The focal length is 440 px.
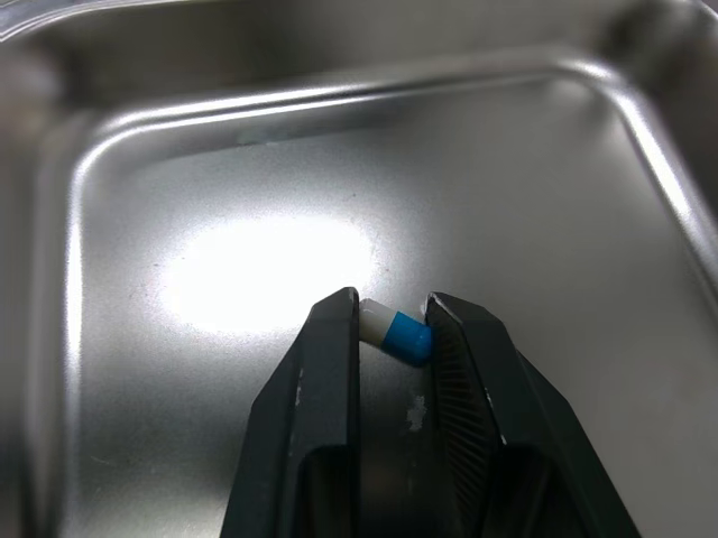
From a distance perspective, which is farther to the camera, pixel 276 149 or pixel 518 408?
pixel 276 149

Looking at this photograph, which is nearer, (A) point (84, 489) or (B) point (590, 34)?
(A) point (84, 489)

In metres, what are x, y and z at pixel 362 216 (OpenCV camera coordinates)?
(0.001, -0.014, 0.117)

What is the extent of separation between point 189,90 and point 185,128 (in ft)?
0.033

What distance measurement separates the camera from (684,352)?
0.345ft

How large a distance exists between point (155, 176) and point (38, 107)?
3.1 cm

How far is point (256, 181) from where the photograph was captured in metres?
0.119

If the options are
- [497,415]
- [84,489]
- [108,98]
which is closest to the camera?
[497,415]

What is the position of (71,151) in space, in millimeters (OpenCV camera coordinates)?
(-76, -31, 114)

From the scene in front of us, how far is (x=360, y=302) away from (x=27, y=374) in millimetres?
75

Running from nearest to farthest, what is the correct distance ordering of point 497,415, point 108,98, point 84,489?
1. point 497,415
2. point 84,489
3. point 108,98

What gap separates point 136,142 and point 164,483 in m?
0.086

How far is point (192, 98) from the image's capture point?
11.9cm

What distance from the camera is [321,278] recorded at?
0.109 metres

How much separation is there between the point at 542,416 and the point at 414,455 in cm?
4.0

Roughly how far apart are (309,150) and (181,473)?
0.086m

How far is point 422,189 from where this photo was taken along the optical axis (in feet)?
0.394

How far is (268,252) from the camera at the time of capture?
0.112 metres

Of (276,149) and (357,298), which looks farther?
(276,149)

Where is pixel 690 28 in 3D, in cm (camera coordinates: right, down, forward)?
(9.2, -6.7, 12.0)

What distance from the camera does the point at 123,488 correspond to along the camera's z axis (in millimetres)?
90

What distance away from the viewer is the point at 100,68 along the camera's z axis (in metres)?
0.109

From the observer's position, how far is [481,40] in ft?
0.404
